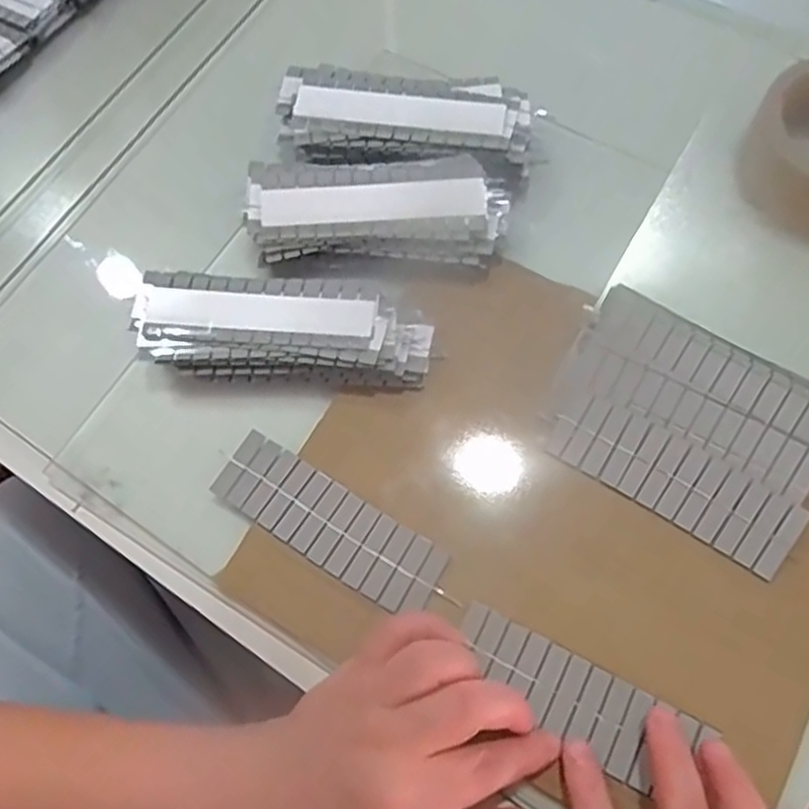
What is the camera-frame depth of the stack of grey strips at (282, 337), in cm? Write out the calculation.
Edge pixels: (130, 320), (433, 337)
Actual size parallel to the image plane ≈ 16.8 cm
Size in the image = √((433 - 130)² + (337 - 320)²) = 303 px
Focal length ≈ 740 px
Depth = focal length · actual size / size in the image = 740 · 16.8 / 303 = 41.0 cm
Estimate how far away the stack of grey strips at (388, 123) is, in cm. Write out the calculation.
Edge pixels: (276, 108), (531, 132)
Actual size parallel to the image plane ≈ 15.8 cm
Size in the image = √((531 - 276)² + (132 - 108)²) = 256 px
Depth = focal length · actual size / size in the image = 740 · 15.8 / 256 = 45.7 cm
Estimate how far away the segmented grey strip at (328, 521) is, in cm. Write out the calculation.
Edge pixels: (228, 461), (434, 593)
Actual size parallel to the image plane ≈ 12.5 cm
Size in the image = √((434 - 228)² + (593 - 461)²) = 245 px
Depth = focal length · actual size / size in the image = 740 · 12.5 / 245 = 37.8 cm
